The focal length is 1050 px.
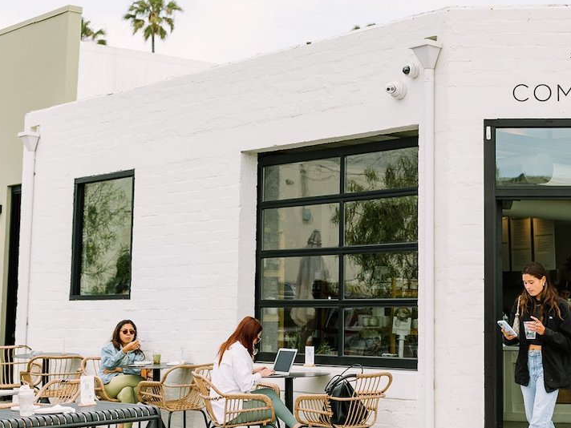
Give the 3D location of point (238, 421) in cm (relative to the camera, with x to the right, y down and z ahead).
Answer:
(-38, 169, 868)

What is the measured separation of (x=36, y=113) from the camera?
13.5 metres

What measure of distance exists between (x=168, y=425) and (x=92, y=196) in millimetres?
3105

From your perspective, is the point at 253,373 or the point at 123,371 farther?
the point at 123,371

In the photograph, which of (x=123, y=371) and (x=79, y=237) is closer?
(x=123, y=371)

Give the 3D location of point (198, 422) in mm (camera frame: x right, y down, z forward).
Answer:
(-871, 2113, 10817)

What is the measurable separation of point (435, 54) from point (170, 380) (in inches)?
172

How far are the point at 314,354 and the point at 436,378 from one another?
1.69 meters

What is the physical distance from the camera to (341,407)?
859 cm

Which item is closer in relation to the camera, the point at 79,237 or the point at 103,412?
the point at 103,412

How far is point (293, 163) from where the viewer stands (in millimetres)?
10328

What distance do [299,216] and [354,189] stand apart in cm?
75

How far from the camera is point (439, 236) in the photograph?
8.62 m

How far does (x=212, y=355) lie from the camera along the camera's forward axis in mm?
10574

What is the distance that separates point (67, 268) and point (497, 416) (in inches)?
244

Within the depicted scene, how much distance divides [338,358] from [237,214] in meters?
1.80

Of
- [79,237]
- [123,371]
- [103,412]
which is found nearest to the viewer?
[103,412]

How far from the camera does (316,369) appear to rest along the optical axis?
31.5 ft

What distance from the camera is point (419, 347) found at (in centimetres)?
862

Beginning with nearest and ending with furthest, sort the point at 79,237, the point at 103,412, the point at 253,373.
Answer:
the point at 103,412, the point at 253,373, the point at 79,237

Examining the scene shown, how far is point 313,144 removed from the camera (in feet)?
32.9

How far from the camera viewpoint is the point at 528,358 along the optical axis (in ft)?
25.9

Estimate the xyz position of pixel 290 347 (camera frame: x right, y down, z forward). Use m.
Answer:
(0.06, 1.29, 10.26)
